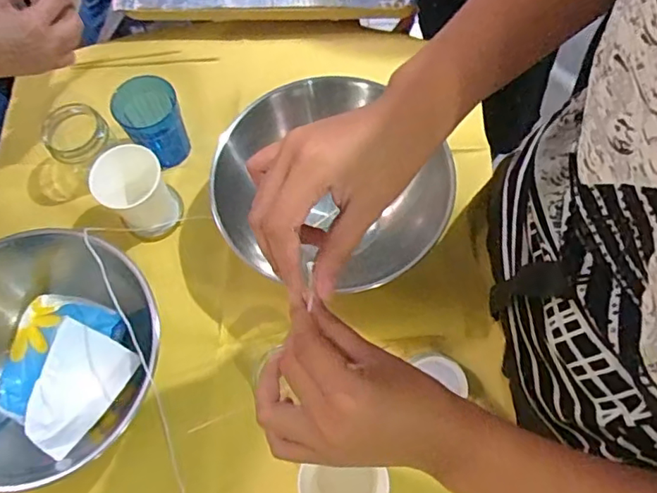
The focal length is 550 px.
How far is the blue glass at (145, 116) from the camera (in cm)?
65.0
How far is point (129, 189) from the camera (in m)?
0.578
